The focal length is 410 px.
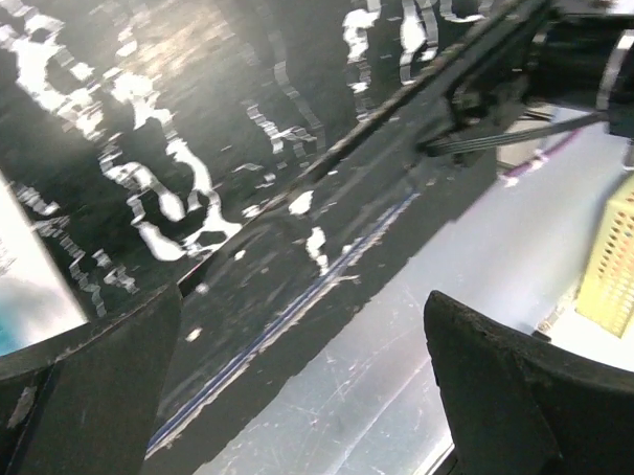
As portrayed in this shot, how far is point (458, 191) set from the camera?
1.088ft

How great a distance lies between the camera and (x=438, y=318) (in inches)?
5.17

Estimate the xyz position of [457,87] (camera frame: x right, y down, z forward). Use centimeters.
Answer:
(9.4, -10.0, 27.8)

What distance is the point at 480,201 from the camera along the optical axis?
0.362 metres

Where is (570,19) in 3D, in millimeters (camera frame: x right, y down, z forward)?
(176, -151, 289)

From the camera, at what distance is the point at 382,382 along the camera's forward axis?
38.7 cm

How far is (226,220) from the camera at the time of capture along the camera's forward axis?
8.04 inches

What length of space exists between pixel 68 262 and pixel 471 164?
28.3cm

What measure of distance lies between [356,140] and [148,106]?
0.395 ft

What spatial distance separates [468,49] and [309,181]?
14.2cm

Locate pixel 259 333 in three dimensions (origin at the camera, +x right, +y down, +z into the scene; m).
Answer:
(-0.036, 0.060, 0.255)

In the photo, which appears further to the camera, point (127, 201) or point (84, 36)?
point (127, 201)

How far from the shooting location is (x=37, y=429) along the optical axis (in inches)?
2.72

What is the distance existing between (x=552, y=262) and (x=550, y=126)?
31.8 centimetres

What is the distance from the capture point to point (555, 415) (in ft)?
0.231

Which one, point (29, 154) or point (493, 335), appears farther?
point (29, 154)

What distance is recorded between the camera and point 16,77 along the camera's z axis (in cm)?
13.0

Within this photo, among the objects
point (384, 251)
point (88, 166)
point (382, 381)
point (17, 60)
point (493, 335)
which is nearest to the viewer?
point (493, 335)

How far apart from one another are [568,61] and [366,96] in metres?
0.157

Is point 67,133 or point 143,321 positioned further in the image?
point 67,133

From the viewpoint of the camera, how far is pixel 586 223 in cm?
58.7

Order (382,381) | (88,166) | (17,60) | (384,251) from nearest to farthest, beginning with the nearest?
(17,60), (88,166), (384,251), (382,381)
